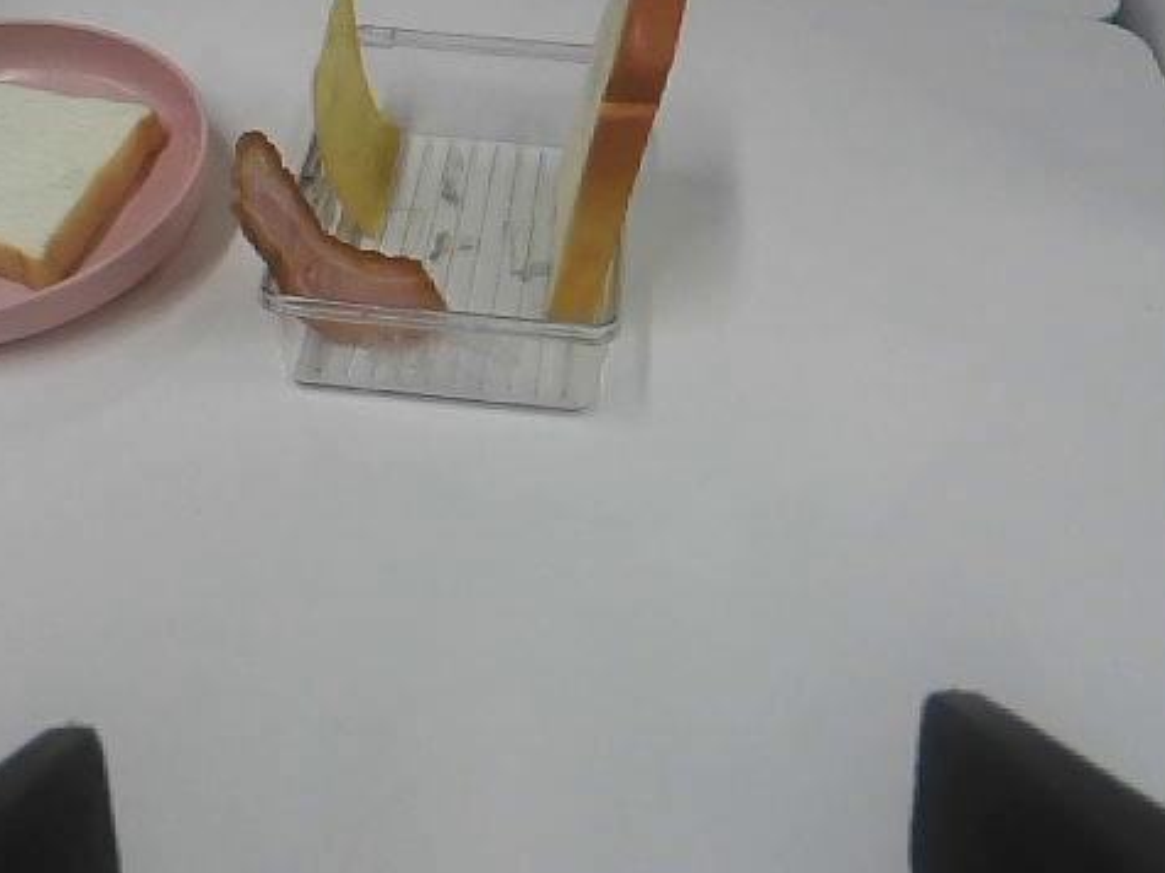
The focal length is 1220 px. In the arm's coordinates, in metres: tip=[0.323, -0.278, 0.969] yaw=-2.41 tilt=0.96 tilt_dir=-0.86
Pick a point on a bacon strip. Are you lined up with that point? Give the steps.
Bacon strip: at (317, 263)
Spot straight below the gripper: below the picture
Offset right in the picture ≈ -0.054 m
Offset up in the picture ≈ 0.292 m
Picture right, in the arm's axes = (cos(yaw), sin(yaw)) = (cos(-2.41), sin(-2.41)) = (-0.744, -0.668)
Picture up, in the arm's axes = (-sin(yaw), cos(yaw)) = (0.668, -0.744)
Move = offset right × picture right + offset up × picture up = -0.054 × (-0.744, -0.668) + 0.292 × (0.668, -0.744) = (0.235, -0.181) m
New position = tip + move = (0.323, -0.278) + (0.235, -0.181) = (0.558, -0.459) m
Distance to move = √(0.235² + (-0.181)²) = 0.297 m
Lined up (within 0.02 m)? 0.297 ≥ 0.02, so no
